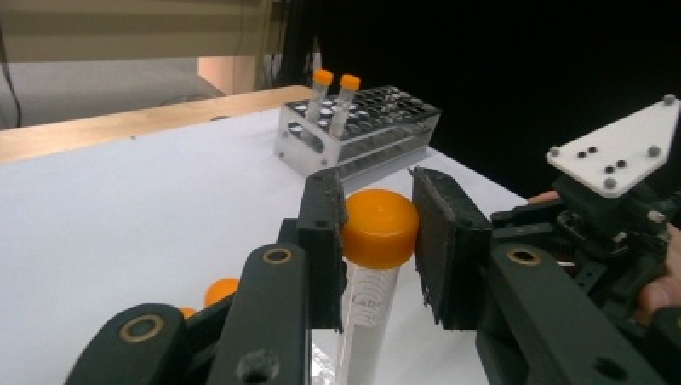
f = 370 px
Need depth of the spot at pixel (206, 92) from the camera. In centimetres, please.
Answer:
217.5
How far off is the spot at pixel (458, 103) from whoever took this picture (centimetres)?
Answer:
116.2
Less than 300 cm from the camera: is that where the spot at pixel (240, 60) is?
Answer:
yes
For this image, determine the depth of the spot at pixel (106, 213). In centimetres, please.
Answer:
34.5
